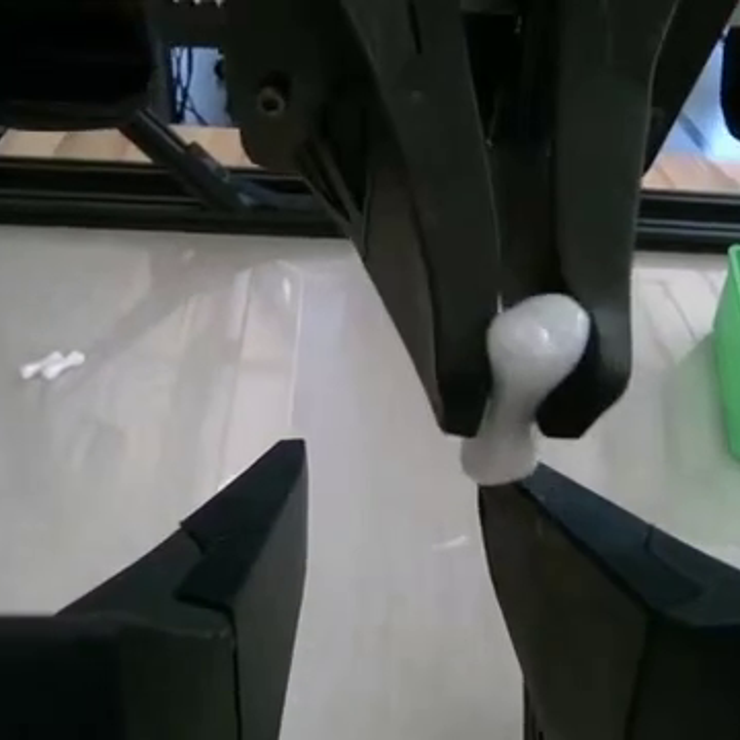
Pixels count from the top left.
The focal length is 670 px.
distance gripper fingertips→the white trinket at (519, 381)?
2.0 in
